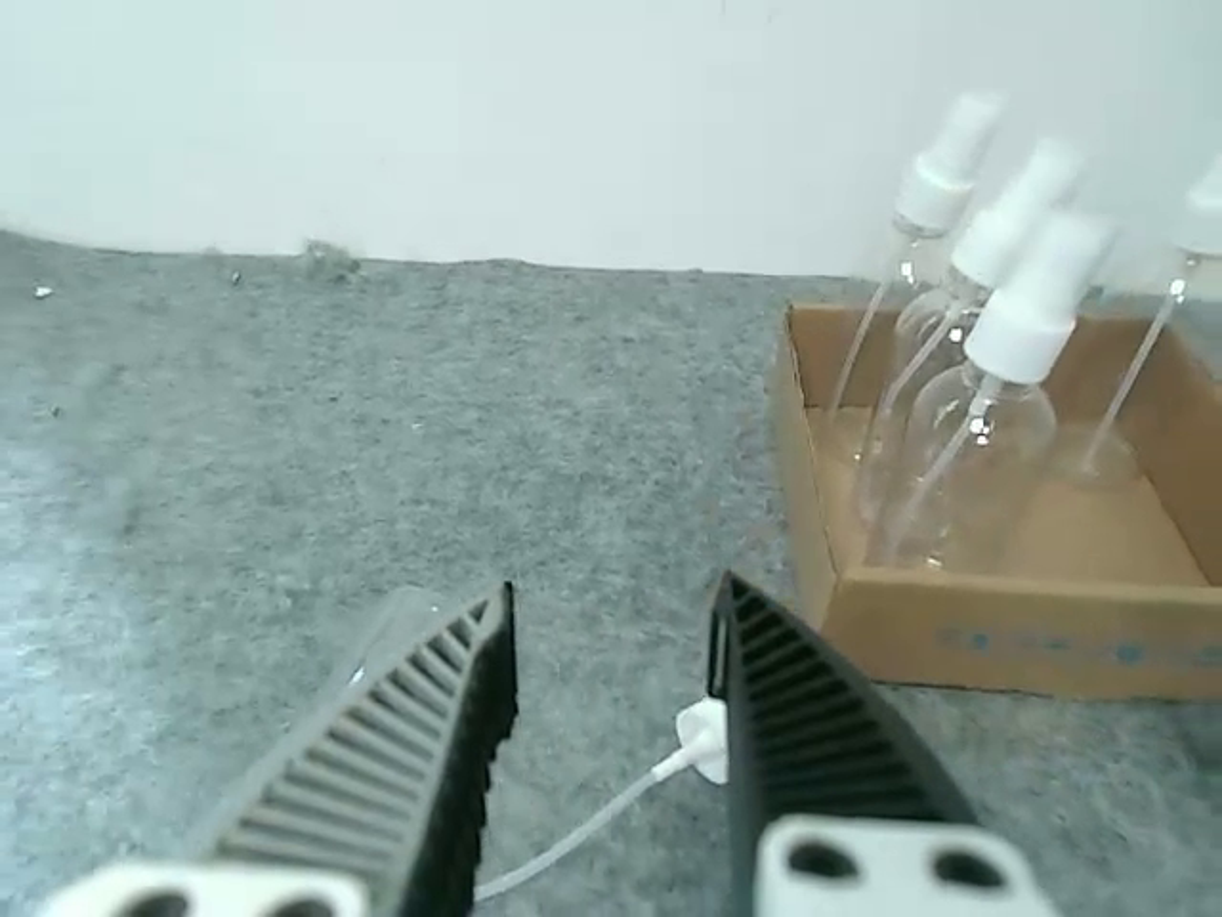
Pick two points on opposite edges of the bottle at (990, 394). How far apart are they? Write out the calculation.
Actual span: about 3.6 cm
Edges: (936, 376), (1055, 416)
Apparent span = sqrt((1055 - 936)^2 + (416 - 376)^2) = 126 px
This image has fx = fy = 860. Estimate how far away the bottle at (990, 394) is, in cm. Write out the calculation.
Distance from the camera = focal length * actual span / apparent span = 860 * 3.6 / 126 = 24.6 cm
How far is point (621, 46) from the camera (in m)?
0.428
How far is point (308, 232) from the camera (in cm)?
51.2
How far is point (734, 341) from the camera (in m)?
0.451
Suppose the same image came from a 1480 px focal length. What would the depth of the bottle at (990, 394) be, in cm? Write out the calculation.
Distance from the camera = focal length * actual span / apparent span = 1480 * 3.6 / 126 = 42.3 cm
